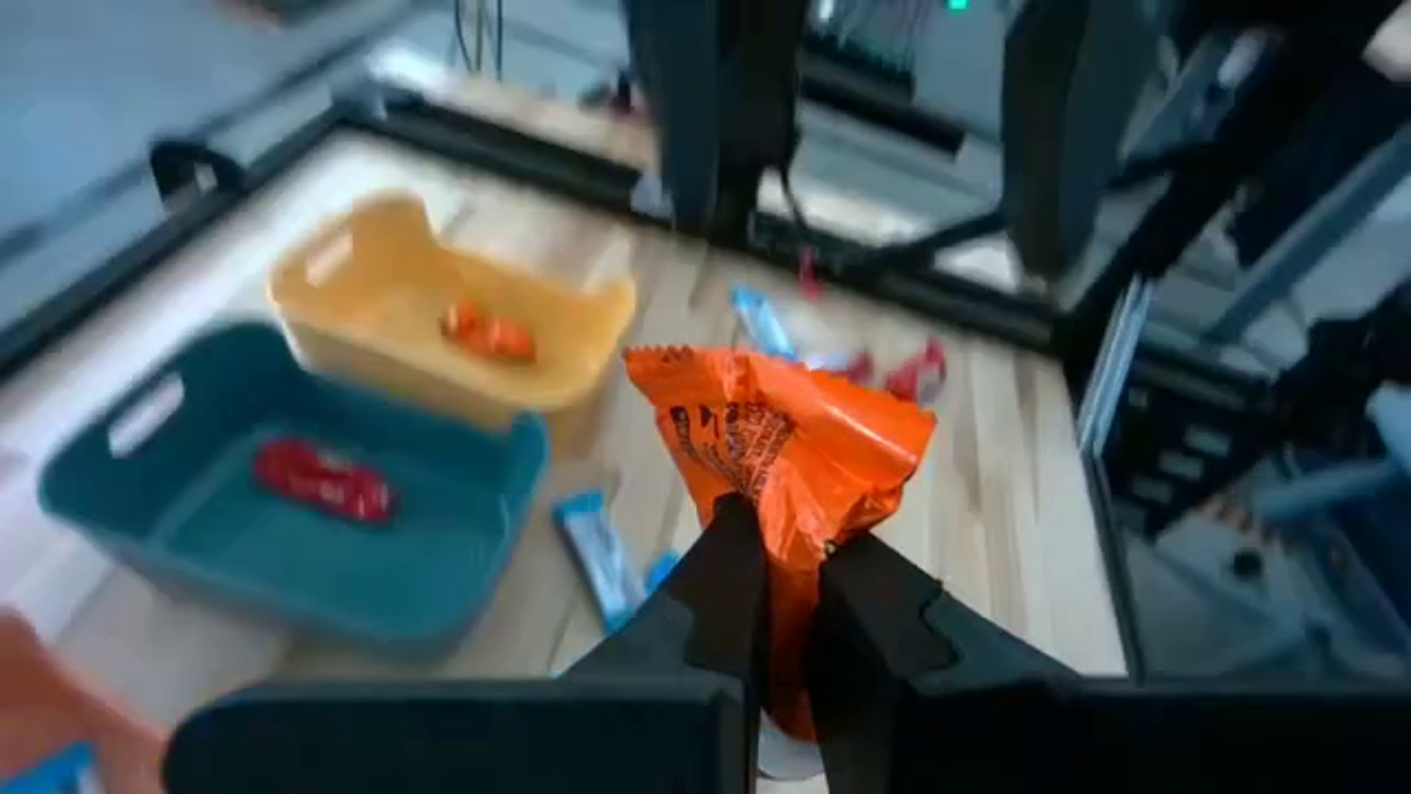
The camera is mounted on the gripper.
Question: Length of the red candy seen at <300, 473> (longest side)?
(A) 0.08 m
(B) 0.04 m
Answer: A

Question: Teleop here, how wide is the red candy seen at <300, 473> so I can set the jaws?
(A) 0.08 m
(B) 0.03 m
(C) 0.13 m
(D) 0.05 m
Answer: B

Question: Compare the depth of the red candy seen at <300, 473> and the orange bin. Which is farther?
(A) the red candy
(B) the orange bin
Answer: B

